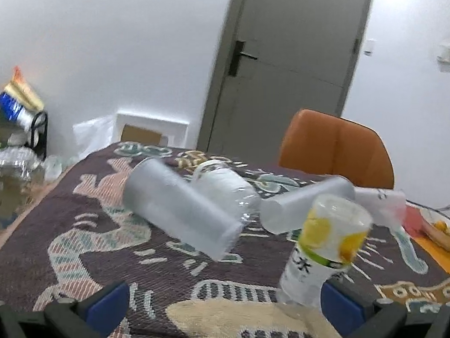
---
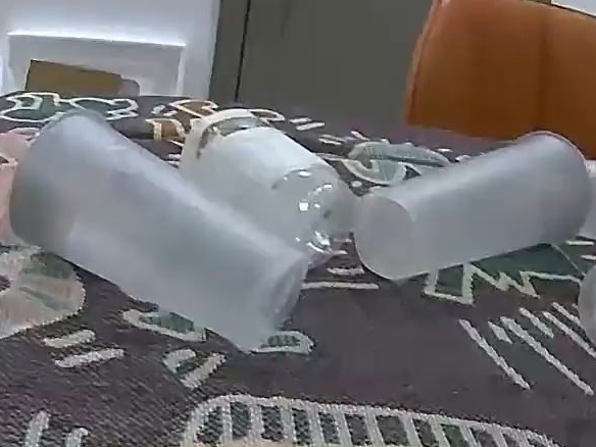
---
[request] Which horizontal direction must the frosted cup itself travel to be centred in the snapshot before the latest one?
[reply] right
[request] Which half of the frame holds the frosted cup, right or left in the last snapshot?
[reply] left
